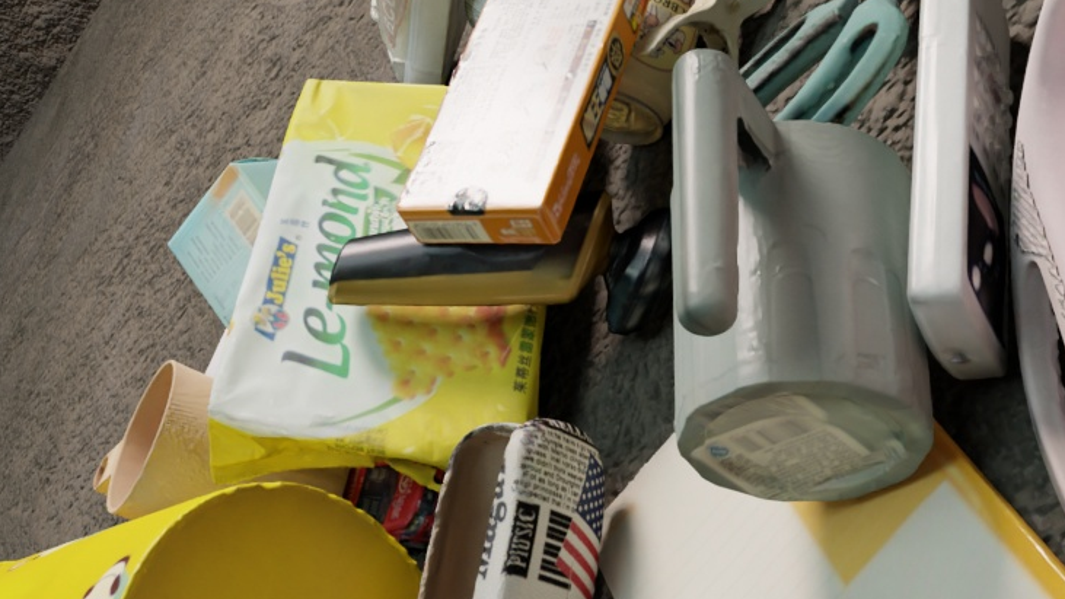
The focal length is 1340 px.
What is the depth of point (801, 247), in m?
0.40
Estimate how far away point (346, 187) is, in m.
0.66
